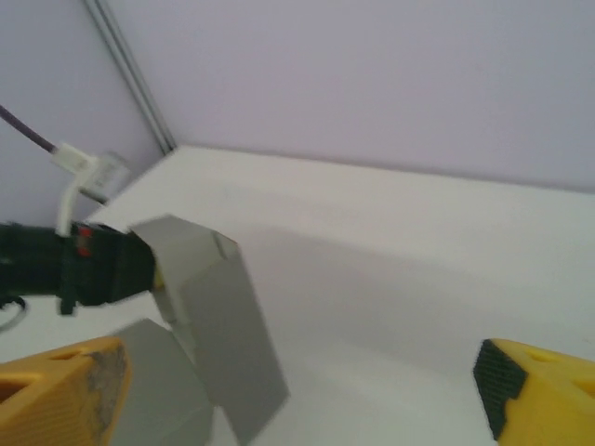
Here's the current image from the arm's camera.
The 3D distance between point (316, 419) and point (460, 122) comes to 17.0 inches.
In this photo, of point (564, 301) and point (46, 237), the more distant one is point (564, 301).
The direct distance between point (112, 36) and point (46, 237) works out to 24.6 inches.
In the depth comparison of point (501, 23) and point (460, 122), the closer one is point (501, 23).
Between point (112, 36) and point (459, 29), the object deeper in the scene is point (112, 36).
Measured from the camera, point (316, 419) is 13.5 inches away.
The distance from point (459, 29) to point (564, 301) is 13.2 inches.
